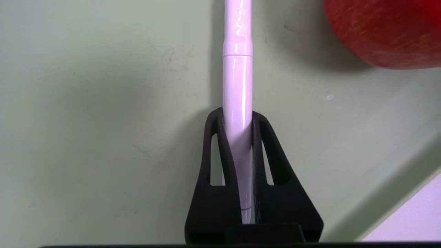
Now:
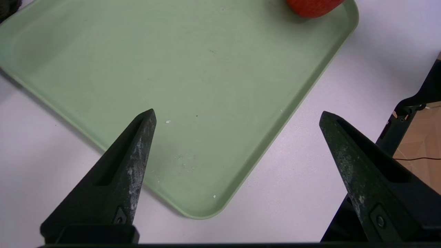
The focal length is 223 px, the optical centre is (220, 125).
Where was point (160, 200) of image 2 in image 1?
out of view
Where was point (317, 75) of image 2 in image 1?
[396, 198]
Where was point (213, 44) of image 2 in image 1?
[147, 137]
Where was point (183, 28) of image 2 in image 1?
[89, 108]
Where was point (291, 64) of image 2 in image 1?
[327, 169]
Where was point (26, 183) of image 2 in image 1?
out of view
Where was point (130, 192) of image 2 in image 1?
on the gripper
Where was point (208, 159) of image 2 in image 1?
out of view
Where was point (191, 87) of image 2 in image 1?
[105, 218]
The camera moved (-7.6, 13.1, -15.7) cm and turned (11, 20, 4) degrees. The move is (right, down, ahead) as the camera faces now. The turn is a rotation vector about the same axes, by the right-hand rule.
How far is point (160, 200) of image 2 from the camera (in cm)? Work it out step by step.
Match in image 1: out of view, so can't triangulate
Depth: about 22.9 cm
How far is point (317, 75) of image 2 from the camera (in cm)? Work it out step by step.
Match in image 1: (396, 198)
Lens distortion: small
Corrected for the turn = (396, 198) rotated by (-11, -20, -4) degrees = (306, 221)
Parallax in y = 221 - 75 = 146 px
Pixels from centre = 221 - 125 = 96 px
Depth = (focal length * move down - pixels from centre * move ahead) / parallax = (223 * 13.1 - 96 * (-15.7)) / 146 = (2921.3 - (-1507.2)) / 146 = 4428.5 / 146 = 30.3 cm
